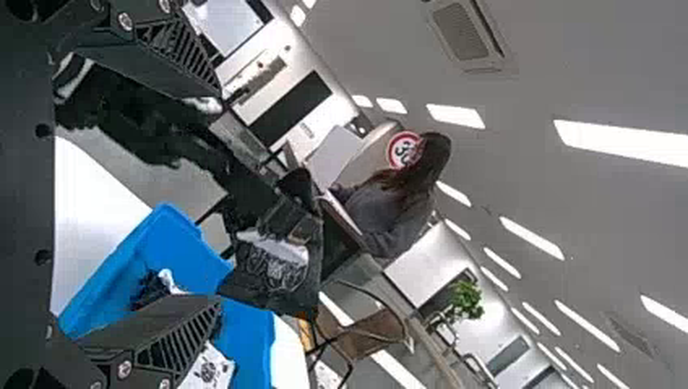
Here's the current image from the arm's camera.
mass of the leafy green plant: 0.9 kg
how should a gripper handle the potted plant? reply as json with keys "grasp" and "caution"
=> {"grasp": "hold it by the pot, not the leaves", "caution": "keep it upright and move it slowly"}
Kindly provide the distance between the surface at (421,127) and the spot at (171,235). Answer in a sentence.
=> distance from the surface at (421,127) to the spot at (171,235) is roughly 17.3 feet
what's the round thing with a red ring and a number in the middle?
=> it's a sign that looks like a speed limit sign.
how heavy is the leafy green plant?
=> 0.9 kg
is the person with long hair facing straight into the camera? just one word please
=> no
